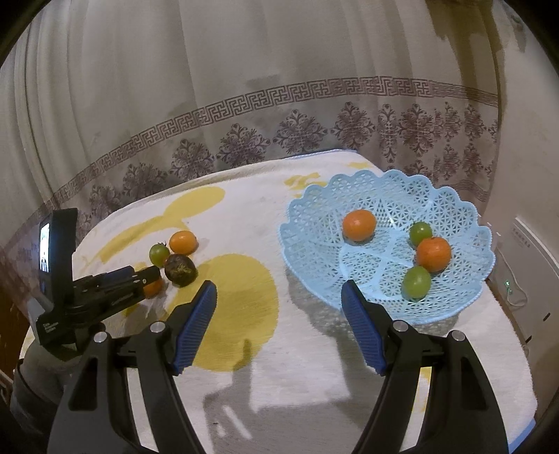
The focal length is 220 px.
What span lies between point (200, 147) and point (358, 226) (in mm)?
486

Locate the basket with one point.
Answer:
[464, 223]

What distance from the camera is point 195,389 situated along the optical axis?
0.477 feet

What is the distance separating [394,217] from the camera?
247 mm

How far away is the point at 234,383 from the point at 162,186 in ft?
1.91

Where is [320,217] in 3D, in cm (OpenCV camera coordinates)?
(5.0, -1.3, 25.0)

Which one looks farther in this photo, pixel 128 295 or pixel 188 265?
pixel 188 265

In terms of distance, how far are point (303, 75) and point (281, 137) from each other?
0.18m

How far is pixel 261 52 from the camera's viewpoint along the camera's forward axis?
1.285 ft

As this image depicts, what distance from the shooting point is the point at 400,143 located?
19.59 inches

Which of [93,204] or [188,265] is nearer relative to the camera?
[188,265]

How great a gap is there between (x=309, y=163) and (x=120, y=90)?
21.69 inches

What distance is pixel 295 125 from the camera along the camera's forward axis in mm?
520

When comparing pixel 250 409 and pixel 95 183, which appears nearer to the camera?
pixel 250 409

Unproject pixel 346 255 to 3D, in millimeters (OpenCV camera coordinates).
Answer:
(75, 29, 228)

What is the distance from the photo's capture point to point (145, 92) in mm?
398

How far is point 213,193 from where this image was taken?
45.4 centimetres

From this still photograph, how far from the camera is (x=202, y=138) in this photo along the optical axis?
518 millimetres
